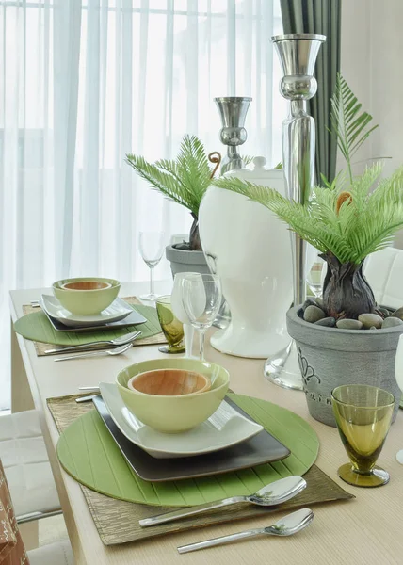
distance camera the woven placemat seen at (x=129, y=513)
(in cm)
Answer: 132.2 centimeters
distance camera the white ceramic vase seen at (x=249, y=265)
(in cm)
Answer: 195.3 centimeters
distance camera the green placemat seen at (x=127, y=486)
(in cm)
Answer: 137.9 centimeters
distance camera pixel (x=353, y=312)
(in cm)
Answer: 162.5 centimeters
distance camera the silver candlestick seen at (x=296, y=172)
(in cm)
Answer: 179.8 centimeters
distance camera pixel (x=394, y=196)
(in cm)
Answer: 158.1 centimeters
